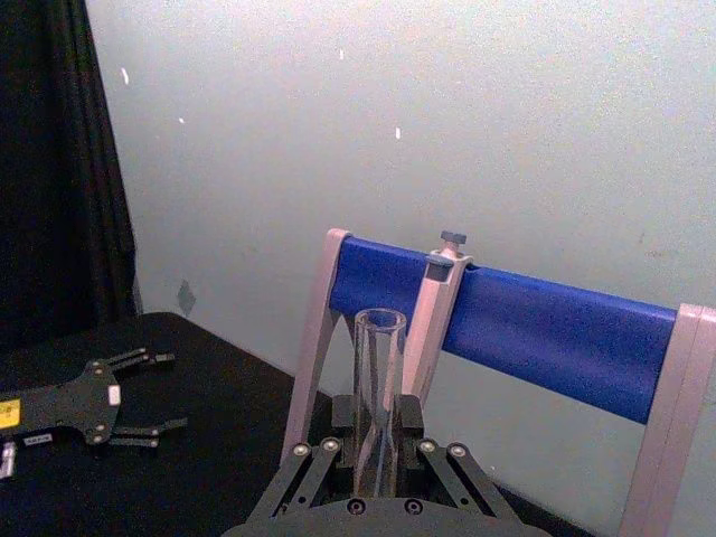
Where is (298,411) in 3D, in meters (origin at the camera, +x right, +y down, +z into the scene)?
(-0.054, 0.136, 0.419)

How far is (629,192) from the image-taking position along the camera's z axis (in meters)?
0.339

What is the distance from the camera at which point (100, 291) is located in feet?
3.043

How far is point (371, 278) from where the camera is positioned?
383mm

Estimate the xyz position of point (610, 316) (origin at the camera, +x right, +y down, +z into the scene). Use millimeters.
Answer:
(154, 28, 264)

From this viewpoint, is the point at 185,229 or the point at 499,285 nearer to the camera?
the point at 499,285

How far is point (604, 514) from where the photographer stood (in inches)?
16.24

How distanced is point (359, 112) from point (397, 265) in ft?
0.693

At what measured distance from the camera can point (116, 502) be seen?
0.430m

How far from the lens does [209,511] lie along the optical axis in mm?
424

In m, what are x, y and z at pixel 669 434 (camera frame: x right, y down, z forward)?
(0.172, 0.091, 0.239)

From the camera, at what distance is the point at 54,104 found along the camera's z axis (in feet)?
2.751

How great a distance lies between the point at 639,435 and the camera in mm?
378

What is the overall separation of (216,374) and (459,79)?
0.529m

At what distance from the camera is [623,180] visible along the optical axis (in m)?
0.340

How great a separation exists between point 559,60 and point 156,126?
2.209 ft

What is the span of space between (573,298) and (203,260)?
0.645 metres

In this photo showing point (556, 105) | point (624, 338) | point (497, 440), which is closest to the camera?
point (624, 338)

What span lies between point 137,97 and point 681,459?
89.8 cm

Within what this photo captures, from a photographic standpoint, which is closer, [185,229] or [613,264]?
[613,264]

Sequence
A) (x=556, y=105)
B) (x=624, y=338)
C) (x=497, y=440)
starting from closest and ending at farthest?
(x=624, y=338) < (x=556, y=105) < (x=497, y=440)

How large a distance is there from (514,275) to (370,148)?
0.804ft
